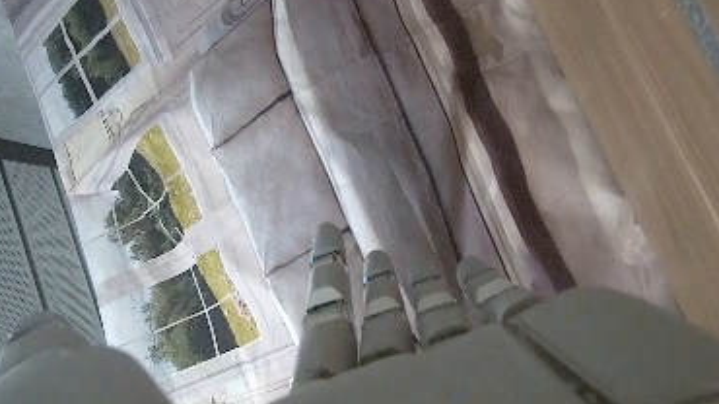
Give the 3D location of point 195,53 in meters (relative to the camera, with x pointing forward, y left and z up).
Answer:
(0.743, 0.276, 0.224)

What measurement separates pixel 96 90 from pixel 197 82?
0.292 meters

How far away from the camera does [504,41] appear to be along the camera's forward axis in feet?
1.937

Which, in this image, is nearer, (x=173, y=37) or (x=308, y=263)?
(x=308, y=263)

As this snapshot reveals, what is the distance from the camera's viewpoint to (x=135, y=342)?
2.344ft

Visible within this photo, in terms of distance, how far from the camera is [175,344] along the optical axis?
70.5 centimetres

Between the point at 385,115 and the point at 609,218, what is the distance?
0.297m

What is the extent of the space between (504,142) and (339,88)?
0.220m

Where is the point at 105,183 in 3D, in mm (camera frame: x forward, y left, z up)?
(739, 440, 27)

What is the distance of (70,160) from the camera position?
80.8cm

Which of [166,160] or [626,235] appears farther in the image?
[166,160]

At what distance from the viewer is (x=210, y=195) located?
0.636 metres

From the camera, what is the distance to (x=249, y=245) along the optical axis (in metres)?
0.619

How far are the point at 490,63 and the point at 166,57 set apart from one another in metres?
0.530

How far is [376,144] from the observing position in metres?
0.570

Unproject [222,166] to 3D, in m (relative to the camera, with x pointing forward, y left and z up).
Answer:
(0.628, 0.199, 0.045)

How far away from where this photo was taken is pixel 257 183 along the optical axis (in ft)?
2.013

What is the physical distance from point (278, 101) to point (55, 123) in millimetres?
522

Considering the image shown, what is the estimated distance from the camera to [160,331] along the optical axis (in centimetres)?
71.4

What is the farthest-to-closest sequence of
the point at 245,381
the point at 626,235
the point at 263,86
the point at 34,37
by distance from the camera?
the point at 34,37, the point at 245,381, the point at 263,86, the point at 626,235

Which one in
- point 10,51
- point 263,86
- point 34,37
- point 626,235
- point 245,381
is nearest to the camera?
point 626,235

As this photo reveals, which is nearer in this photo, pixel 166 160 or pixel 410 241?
pixel 410 241

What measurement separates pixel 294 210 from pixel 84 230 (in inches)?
18.10
